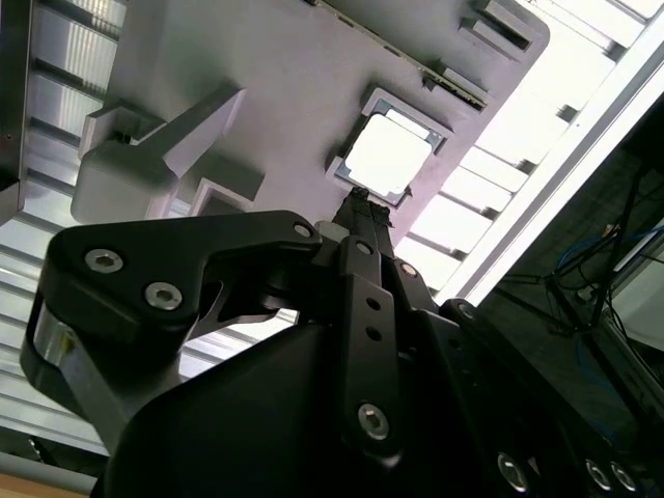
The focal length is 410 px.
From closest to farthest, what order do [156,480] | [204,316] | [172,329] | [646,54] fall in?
[156,480]
[172,329]
[204,316]
[646,54]

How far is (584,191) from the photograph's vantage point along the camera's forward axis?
1.17 meters

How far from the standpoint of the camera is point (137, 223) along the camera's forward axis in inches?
3.39

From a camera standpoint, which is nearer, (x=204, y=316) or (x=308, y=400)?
(x=308, y=400)

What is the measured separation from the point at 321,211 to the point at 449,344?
210 mm

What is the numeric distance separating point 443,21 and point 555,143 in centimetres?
11.1

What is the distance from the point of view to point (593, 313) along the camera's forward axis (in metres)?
1.01

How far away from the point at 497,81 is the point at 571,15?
51 mm

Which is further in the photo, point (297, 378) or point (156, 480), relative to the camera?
point (297, 378)

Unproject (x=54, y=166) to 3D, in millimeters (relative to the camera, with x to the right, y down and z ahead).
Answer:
(-196, -57, 289)

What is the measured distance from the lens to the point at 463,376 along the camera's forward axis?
82mm

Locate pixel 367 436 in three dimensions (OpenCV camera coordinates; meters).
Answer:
(0.006, 0.028, 0.061)

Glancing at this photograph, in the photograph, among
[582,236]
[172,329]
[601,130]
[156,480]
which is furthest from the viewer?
[582,236]

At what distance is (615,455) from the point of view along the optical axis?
0.274ft

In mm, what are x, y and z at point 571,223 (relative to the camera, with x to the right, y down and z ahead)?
(719, -70, 1220)

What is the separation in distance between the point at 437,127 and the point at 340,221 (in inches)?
5.00

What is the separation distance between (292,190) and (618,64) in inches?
8.43

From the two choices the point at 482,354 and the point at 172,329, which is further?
the point at 482,354

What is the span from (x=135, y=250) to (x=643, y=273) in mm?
1415

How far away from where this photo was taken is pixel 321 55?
0.785 feet

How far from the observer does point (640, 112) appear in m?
0.26

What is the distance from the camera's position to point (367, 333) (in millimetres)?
86

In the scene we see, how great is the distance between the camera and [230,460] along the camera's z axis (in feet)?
0.18
